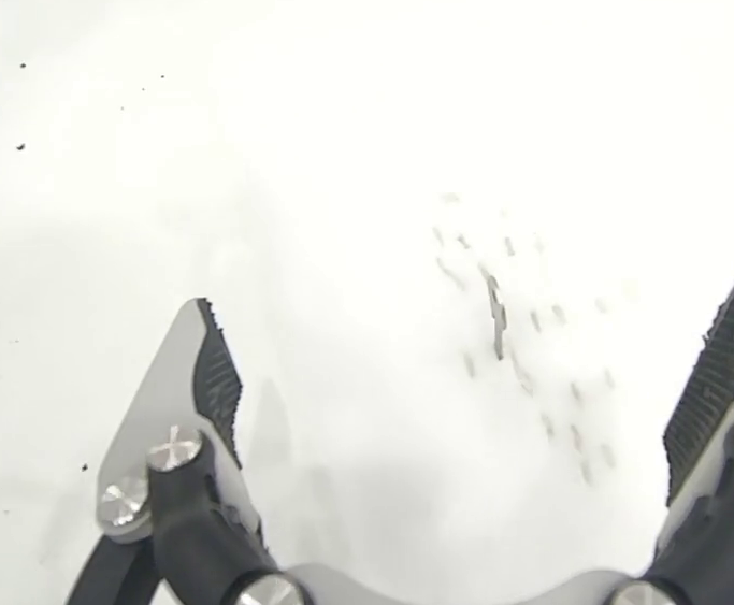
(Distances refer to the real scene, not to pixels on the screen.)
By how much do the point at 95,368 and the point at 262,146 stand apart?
4.19 inches

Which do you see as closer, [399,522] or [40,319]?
[399,522]

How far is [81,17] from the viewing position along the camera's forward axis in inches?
9.98

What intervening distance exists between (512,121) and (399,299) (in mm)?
91

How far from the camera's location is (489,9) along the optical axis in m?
0.227

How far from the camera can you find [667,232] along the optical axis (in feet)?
0.619

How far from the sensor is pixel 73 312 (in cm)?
21.1

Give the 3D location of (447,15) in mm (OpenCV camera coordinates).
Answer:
(38, -133, 229)

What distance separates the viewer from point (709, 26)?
0.699 feet

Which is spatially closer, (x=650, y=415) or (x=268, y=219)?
(x=650, y=415)

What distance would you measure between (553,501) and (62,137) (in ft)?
0.806

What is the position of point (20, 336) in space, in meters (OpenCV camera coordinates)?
(-0.129, 0.013, 0.211)

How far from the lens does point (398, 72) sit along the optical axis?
22.3cm

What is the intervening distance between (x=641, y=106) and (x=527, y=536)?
17.8 cm

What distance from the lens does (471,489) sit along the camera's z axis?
17.3 centimetres

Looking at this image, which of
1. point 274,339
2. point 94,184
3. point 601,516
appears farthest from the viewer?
point 94,184

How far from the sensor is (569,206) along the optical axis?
196 millimetres
